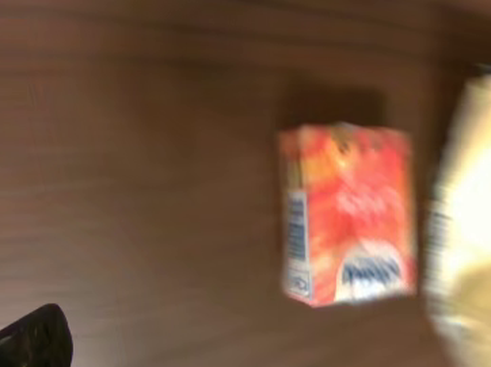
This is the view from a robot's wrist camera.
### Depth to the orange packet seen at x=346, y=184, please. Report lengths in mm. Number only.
192

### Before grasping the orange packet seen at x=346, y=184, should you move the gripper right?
Yes

